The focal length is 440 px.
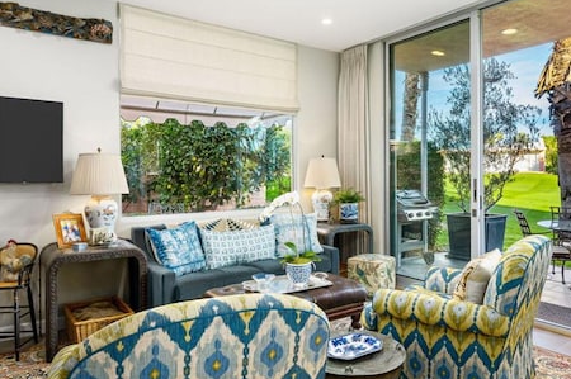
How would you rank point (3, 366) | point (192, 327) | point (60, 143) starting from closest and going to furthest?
1. point (192, 327)
2. point (3, 366)
3. point (60, 143)

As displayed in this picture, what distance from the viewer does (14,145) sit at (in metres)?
3.55

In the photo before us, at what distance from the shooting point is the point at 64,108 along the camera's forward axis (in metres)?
3.80

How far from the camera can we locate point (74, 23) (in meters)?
3.80

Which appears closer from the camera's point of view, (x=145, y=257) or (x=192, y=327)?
(x=192, y=327)

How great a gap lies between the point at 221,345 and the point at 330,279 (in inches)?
89.8

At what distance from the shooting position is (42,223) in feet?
12.3

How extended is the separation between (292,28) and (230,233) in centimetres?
227

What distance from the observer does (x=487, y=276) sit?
2.26 meters

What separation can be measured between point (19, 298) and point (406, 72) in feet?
14.0

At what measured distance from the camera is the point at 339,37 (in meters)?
4.94

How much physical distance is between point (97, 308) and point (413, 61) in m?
3.92

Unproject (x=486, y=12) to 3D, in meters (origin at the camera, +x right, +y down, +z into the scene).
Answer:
(1.87, -1.65, 3.94)

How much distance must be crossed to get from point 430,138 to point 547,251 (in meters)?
2.40

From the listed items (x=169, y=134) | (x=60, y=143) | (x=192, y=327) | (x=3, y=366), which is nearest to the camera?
(x=192, y=327)

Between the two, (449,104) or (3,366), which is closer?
(3,366)

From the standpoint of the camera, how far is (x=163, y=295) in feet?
11.4

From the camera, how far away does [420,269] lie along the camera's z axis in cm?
479

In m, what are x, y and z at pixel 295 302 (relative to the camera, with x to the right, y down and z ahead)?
(0.03, 0.31, 1.24)

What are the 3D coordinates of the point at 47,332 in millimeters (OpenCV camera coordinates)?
(-1626, 982, 3179)

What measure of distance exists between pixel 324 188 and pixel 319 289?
2.12 meters

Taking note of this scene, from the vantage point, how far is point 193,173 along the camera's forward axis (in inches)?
184

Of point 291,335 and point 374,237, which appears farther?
point 374,237
